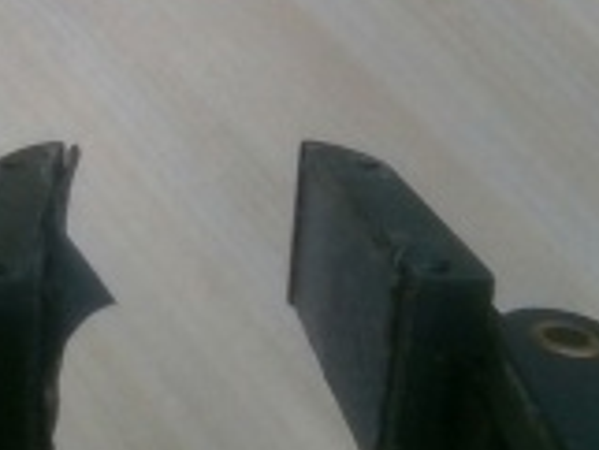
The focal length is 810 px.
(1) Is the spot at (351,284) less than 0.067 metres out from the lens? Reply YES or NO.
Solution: NO.
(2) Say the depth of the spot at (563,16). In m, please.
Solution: 0.199 metres.
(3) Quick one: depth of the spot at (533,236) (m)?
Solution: 0.184 metres.
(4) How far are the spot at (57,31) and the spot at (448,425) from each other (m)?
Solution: 0.138 metres.
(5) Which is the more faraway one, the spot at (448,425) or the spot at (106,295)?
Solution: The spot at (106,295).
